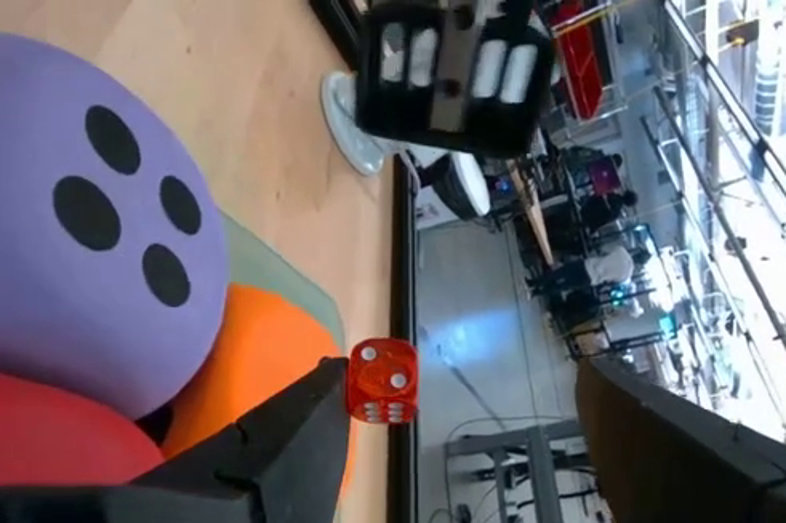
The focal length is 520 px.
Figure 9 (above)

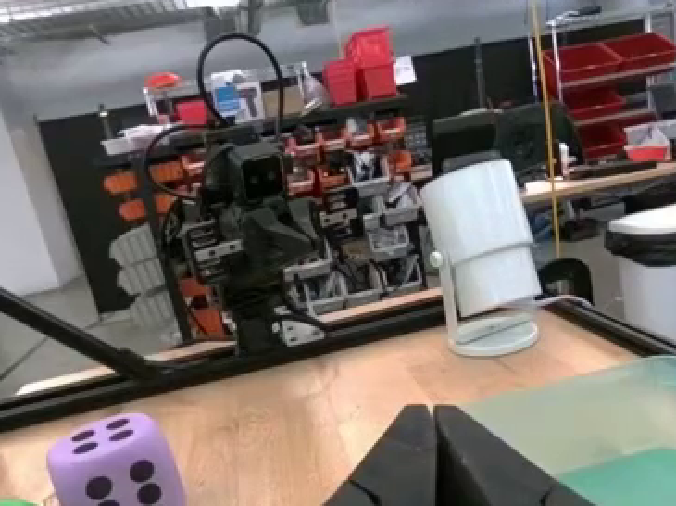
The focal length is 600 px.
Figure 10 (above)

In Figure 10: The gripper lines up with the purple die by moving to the left.
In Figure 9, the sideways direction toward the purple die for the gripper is left.
